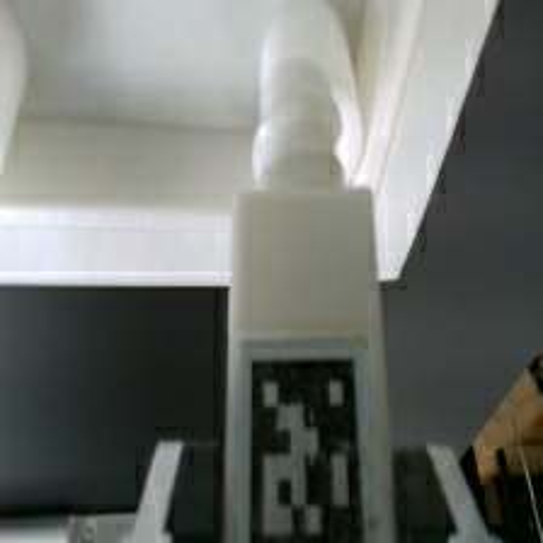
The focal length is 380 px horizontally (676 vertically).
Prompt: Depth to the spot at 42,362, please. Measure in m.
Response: 0.23 m

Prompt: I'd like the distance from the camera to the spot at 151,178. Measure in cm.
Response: 14 cm

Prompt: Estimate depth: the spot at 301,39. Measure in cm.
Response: 12 cm

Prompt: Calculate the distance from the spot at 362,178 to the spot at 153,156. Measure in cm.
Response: 8 cm

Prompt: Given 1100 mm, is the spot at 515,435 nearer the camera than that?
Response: Nope

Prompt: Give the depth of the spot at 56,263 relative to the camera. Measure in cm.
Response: 14 cm

